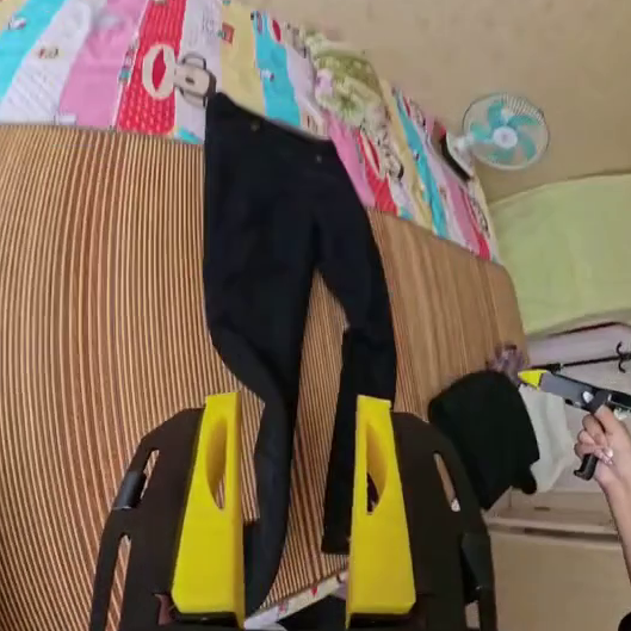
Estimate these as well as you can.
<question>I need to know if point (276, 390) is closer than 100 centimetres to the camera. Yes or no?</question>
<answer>Yes.</answer>
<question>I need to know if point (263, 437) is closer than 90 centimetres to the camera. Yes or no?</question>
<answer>Yes.</answer>
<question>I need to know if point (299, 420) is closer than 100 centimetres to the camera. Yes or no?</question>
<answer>Yes.</answer>
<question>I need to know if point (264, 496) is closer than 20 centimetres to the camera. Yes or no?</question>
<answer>No.</answer>
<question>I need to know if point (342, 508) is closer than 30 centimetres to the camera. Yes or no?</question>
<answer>No.</answer>
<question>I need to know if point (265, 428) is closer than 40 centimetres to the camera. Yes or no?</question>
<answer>No.</answer>
